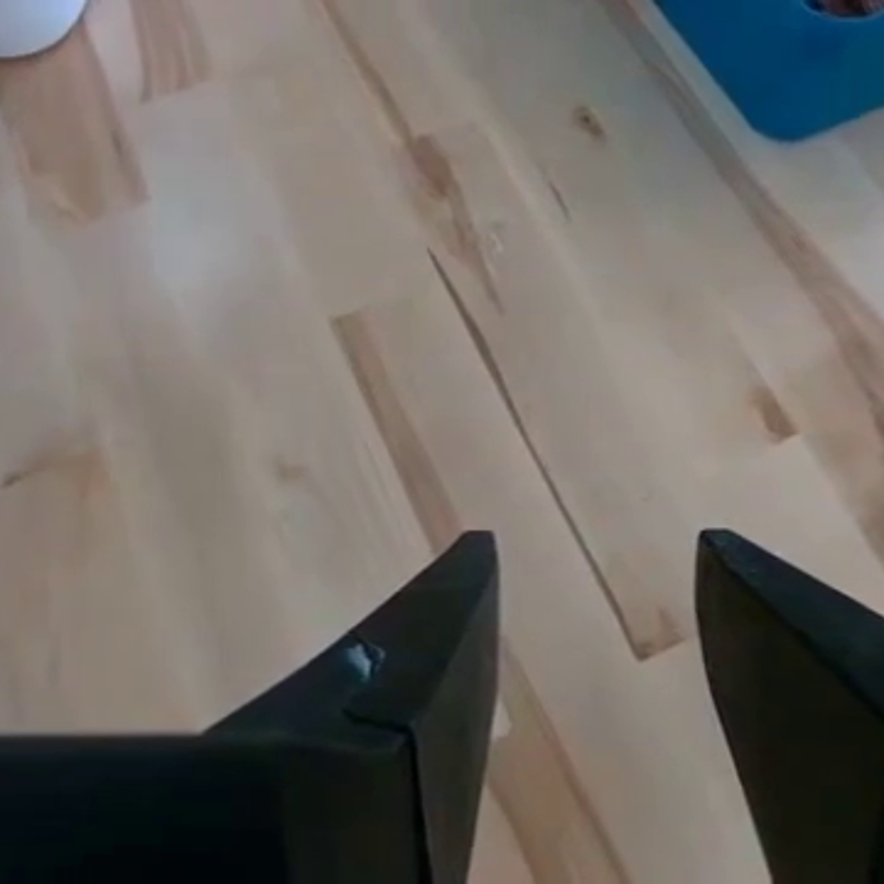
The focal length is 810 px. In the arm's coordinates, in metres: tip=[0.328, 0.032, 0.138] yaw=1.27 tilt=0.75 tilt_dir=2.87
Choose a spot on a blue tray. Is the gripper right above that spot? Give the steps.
Blue tray: pixel (809, 69)
Where the gripper would land: (591, 679)
Gap right in the image ~ 0.080 m
Gap up in the image ~ 0.204 m
Image right, in the arm's axes = (cos(yaw), sin(yaw)) = (cos(1.27), sin(1.27)) = (0.296, 0.955)
Image up, in the arm's axes = (-sin(yaw), cos(yaw)) = (-0.955, 0.296)
Move = gap right * image right + gap up * image up = 0.080 * (0.296, 0.955) + 0.204 * (-0.955, 0.296) = (-0.171, 0.137) m
Target = tip + move = (0.328, 0.032) + (-0.171, 0.137) = (0.157, 0.169) m
Distance to move = sqrt((-0.171)**2 + 0.137**2) = 0.219 m
Lined up (within 0.02 m)? 0.219 >= 0.02, so no
